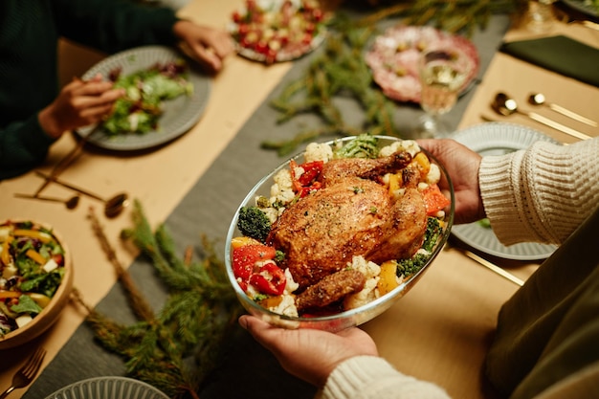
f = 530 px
I'd like to know the width of the oval glass serving dish located at (374, 300). -> 22.1 cm.
Please, the length of the gold spoon located at (512, 108)? -> 20.0 cm.
check: width of the pink patterned plate located at (406, 57) < 40 cm? (Y/N) -> Y.
Before I do anything, I need to know how wide the white ceramic plate located at (499, 146) is. -> 23.4 cm.
Tell me: the pink patterned plate located at (406, 57) or the white ceramic plate located at (499, 146), which is nearer the camera? -> The white ceramic plate.
